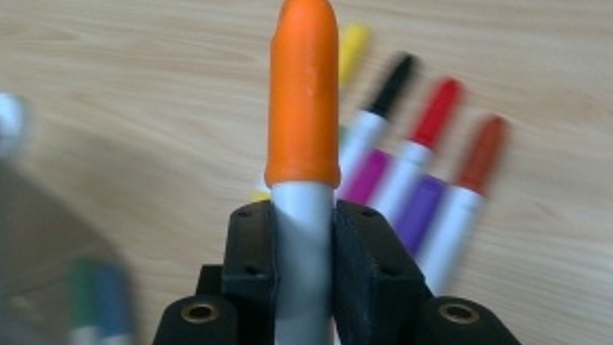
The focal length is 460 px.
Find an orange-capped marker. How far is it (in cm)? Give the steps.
Position in the image: (303, 156)
Endpoints: (271, 88), (337, 88)
Apparent span = 337 - 271 = 66 px
Real span ≈ 1.5 cm
Distance = focal length * real span / apparent span = 460 * 1.5 / 66 = 10.5 cm
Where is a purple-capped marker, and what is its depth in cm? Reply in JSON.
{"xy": [416, 218], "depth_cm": 23.2}
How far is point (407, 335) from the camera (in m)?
0.077
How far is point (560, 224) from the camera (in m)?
0.223
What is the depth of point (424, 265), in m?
0.222
